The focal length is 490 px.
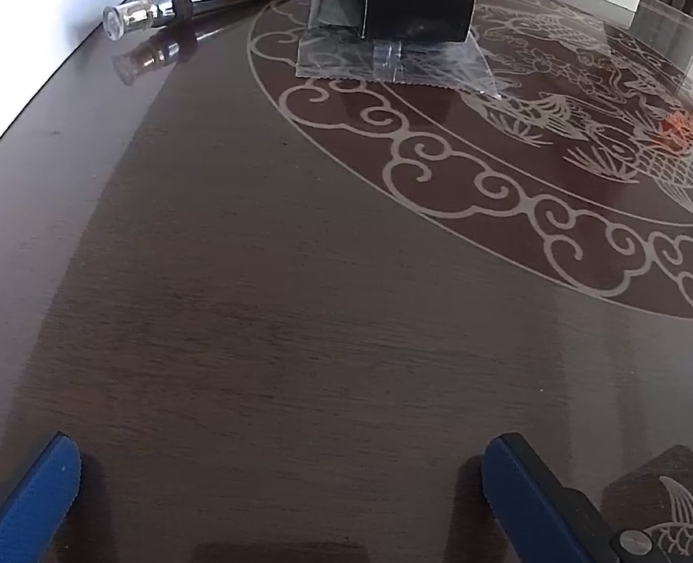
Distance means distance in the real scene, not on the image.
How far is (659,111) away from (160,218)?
30.1 centimetres

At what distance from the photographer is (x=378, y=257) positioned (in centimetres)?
15.3

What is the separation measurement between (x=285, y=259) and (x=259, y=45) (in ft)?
0.476

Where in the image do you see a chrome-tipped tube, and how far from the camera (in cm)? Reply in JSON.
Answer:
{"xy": [148, 14], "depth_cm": 21.7}

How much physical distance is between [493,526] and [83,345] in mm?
123

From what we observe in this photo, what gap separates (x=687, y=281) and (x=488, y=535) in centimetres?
13.9

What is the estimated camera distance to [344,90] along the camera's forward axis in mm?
210

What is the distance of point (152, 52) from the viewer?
22.2cm

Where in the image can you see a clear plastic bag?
(392, 61)

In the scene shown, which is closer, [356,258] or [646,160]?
[356,258]

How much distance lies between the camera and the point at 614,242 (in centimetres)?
17.3

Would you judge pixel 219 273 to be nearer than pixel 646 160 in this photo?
Yes

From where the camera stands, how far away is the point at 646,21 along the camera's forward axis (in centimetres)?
38.7

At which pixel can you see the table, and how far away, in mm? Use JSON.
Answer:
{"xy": [250, 305], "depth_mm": 138}

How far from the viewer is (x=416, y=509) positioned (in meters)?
0.109

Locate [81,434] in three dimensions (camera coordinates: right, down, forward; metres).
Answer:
(-0.068, 0.040, 0.108)

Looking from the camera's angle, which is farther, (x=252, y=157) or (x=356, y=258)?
(x=252, y=157)

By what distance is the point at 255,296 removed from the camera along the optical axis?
140 mm

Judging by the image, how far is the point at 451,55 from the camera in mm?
244

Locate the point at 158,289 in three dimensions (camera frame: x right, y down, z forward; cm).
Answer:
(-5.6, 0.2, 13.7)
